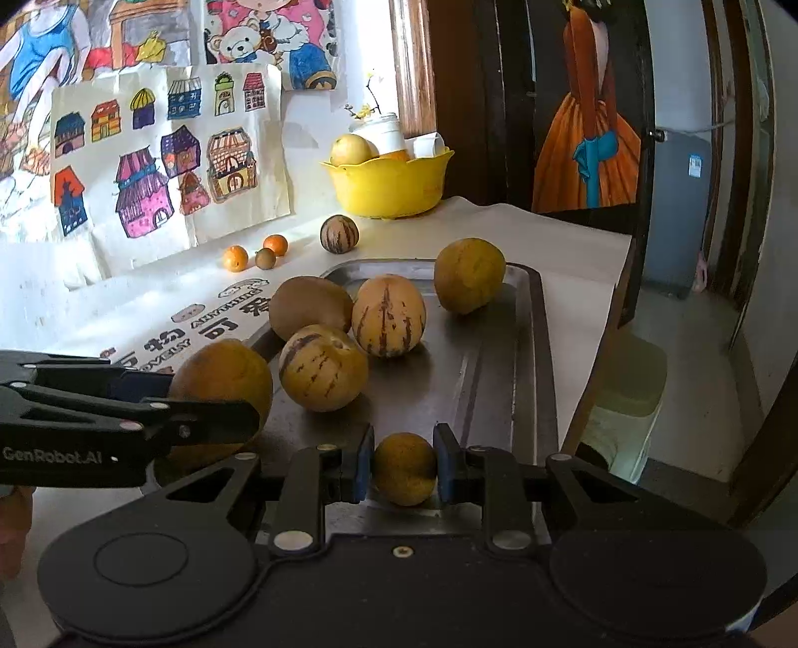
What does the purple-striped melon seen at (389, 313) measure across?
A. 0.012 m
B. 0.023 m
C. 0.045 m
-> C
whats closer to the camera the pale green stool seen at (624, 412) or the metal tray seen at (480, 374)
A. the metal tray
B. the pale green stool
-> A
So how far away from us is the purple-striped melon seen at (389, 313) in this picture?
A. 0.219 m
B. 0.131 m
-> A
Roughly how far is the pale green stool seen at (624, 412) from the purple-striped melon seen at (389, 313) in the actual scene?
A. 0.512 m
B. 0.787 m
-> A
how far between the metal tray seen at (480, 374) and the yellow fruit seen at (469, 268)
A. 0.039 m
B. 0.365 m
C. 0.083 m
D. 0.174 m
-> C
